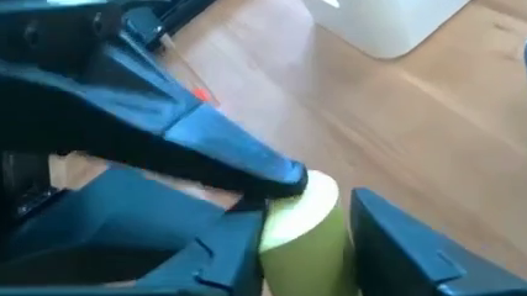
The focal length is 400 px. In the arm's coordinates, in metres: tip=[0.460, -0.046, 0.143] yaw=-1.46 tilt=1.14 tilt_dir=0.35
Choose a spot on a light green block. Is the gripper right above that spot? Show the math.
Light green block: at (304, 237)
Spot straight below the gripper: (310, 205)
Gap right in the image ≈ 0.003 m
Gap up in the image ≈ -0.017 m
Image right, in the arm's axes = (cos(yaw), sin(yaw)) = (cos(-1.46), sin(-1.46)) = (0.111, -0.994)
Image up, in the arm's axes = (-sin(yaw), cos(yaw)) = (0.994, 0.111)
Move = gap right × image right + gap up × image up = 0.003 × (0.111, -0.994) + (-0.017) × (0.994, 0.111) = (-0.017, -0.005) m
Goal = tip + move = (0.460, -0.046) + (-0.017, -0.005) = (0.443, -0.051) m
Length of the move = √((-0.017)² + (-0.005)²) = 0.018 m
Lined up (within 0.02 m)? 0.018 < 0.02, so yes
